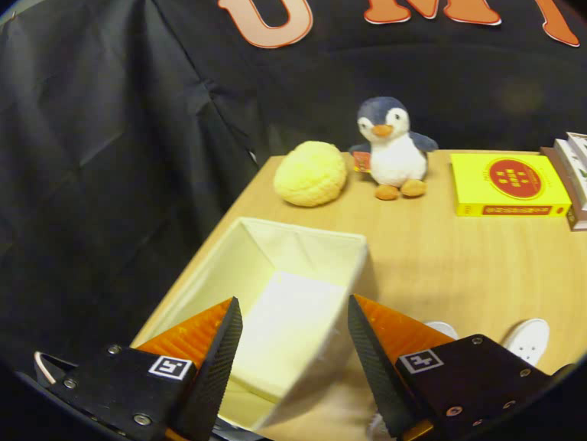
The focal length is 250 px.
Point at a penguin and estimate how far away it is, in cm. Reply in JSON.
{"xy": [393, 149], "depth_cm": 44.9}
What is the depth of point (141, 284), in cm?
71.0
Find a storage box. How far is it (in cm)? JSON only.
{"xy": [282, 295], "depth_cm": 38.8}
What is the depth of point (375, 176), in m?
0.50
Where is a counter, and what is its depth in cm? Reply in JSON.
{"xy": [465, 266], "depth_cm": 30.8}
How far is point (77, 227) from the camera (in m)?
0.56
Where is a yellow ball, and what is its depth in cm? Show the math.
Pixel: (309, 173)
Edges: (279, 163), (345, 185)
Span in the image = √((345 - 279)² + (185 - 163)²) = 70 px
Physical span ≈ 15.0 cm
Depth = focal length × physical span / span in the image = 250 × 15.0 / 70 = 53.6 cm
